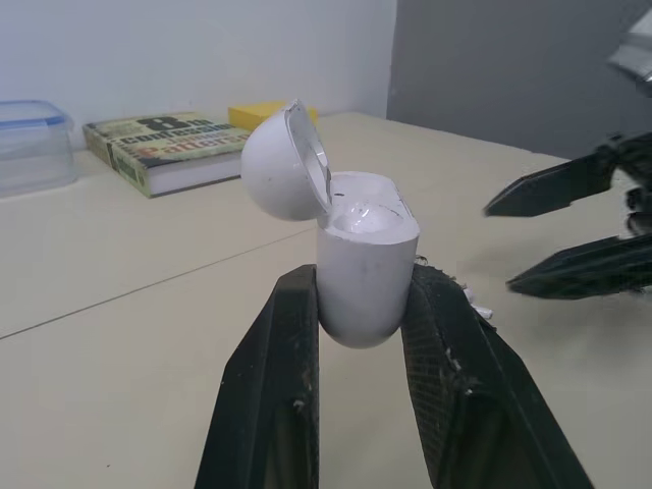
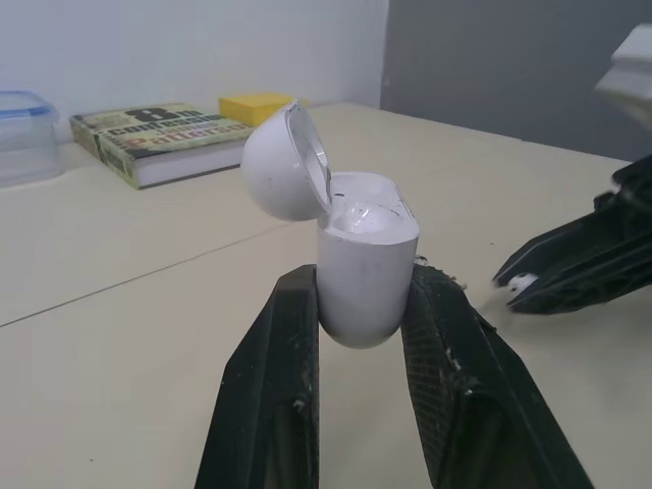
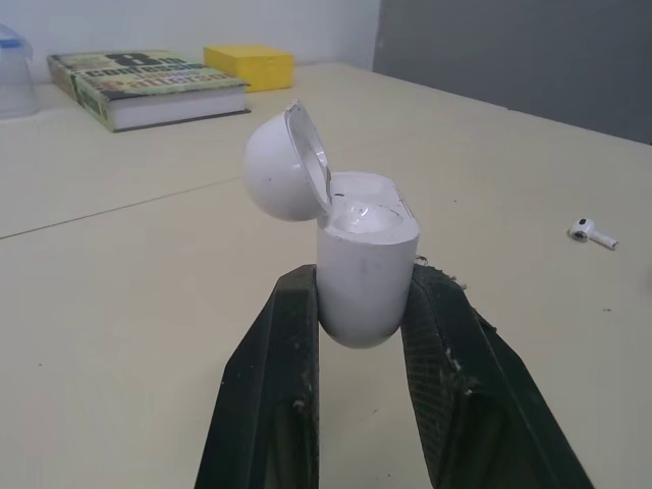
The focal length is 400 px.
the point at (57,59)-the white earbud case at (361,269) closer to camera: The white earbud case at (361,269).
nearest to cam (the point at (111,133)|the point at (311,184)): The point at (311,184).
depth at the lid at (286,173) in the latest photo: 3 inches.
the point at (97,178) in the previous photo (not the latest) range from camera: 17 inches.
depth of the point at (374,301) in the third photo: 3 inches.
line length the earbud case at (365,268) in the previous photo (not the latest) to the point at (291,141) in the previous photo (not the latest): 1 inch.
